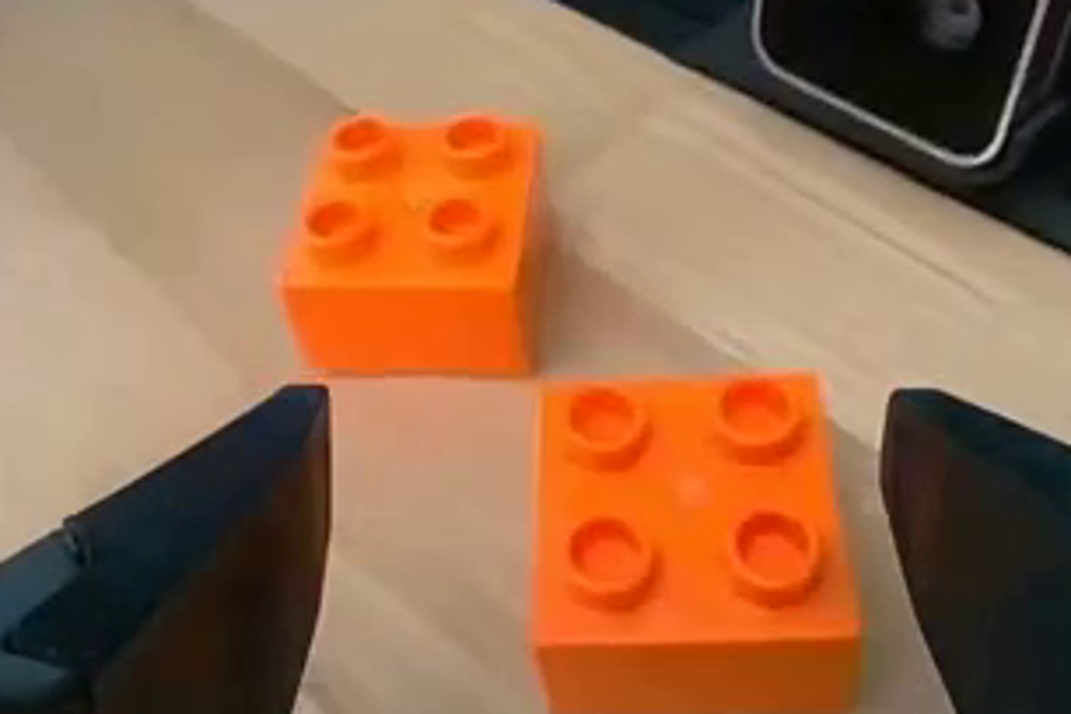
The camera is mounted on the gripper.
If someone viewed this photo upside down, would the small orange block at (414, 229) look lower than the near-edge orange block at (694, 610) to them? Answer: Yes
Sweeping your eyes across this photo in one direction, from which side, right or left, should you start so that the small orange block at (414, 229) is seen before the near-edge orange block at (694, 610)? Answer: Left
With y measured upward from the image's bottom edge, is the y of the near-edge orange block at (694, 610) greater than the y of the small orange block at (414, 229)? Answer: No
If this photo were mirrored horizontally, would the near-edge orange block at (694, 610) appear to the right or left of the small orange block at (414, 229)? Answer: Left
